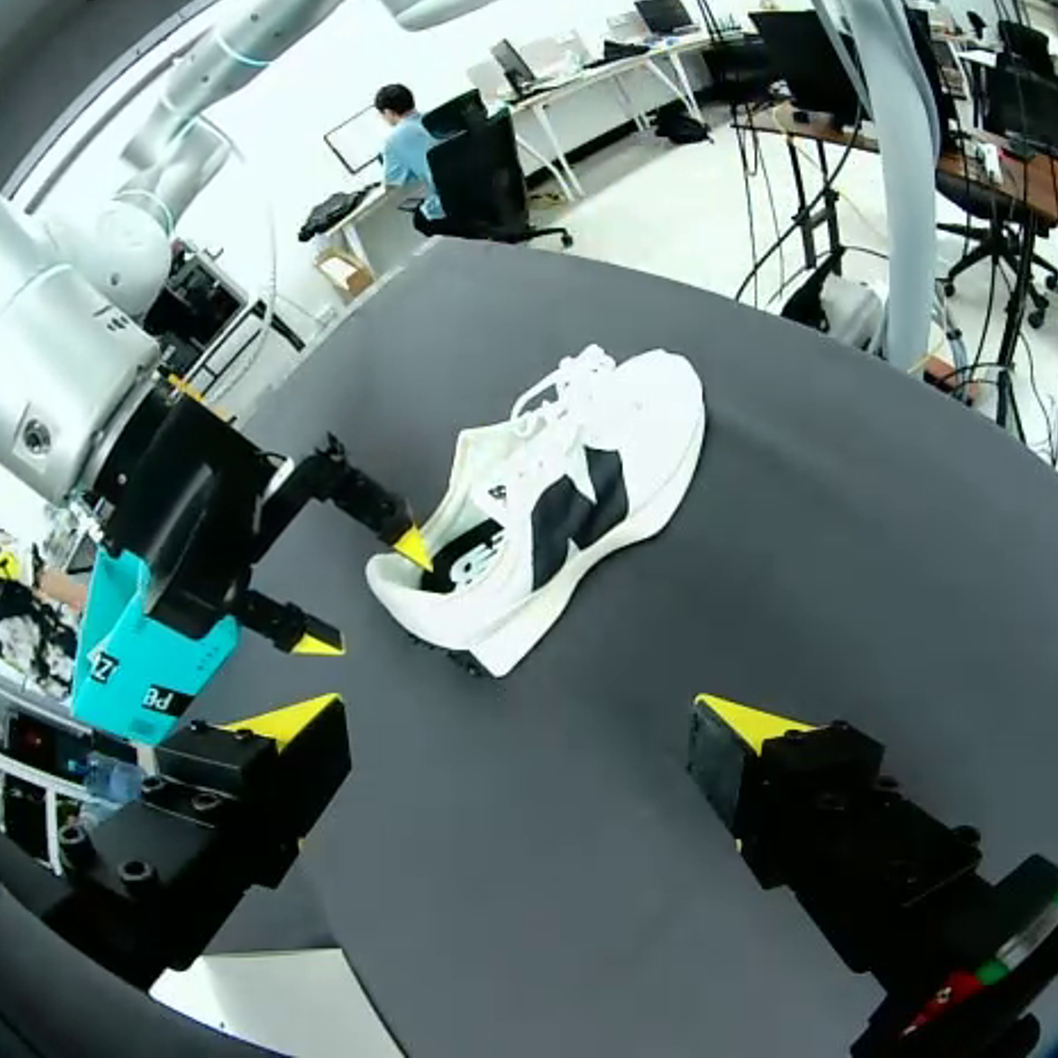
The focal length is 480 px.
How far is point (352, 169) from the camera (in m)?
2.330
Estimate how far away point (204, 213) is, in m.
2.021
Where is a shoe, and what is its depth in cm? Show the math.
Pixel: (557, 486)
Endpoints: (484, 429), (603, 555)
Size in the image = sqrt((603 - 484)^2 + (555 - 429)^2) = 173 px
Actual size ≈ 11.9 cm
Depth = focal length * actual size / size in the image = 480 * 11.9 / 173 = 33.0 cm
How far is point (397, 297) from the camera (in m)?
0.847
